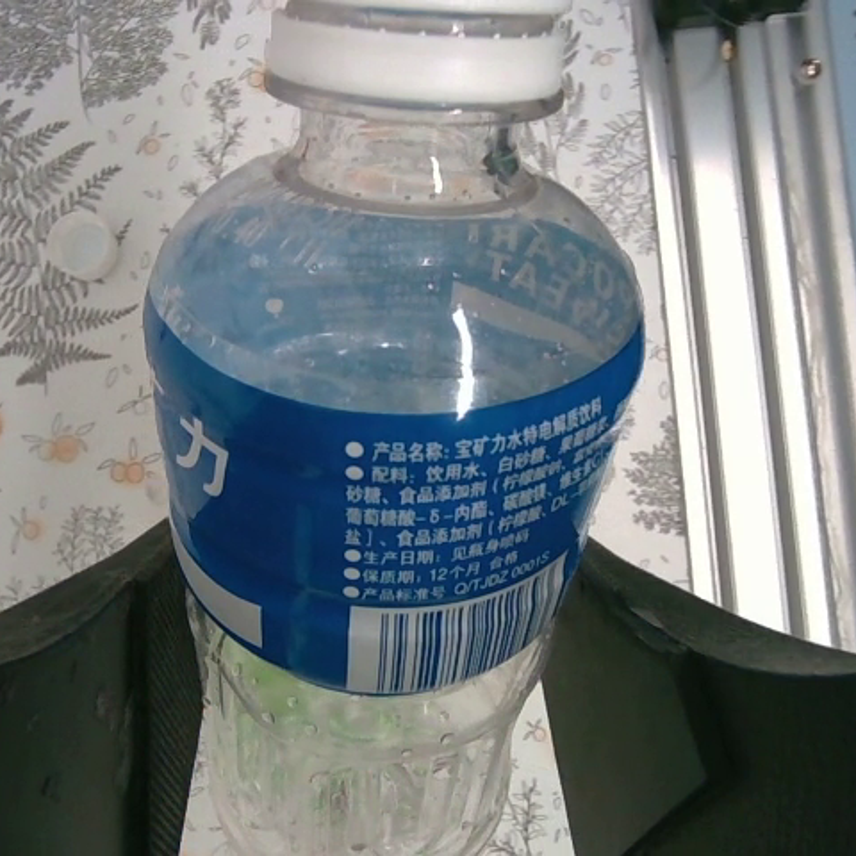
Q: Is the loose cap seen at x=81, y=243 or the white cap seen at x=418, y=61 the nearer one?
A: The white cap.
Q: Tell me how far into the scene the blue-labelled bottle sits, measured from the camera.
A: About 6.8 cm.
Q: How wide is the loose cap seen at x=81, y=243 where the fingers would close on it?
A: About 3.6 cm.
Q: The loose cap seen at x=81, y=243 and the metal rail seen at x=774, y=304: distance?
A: About 33.4 cm.
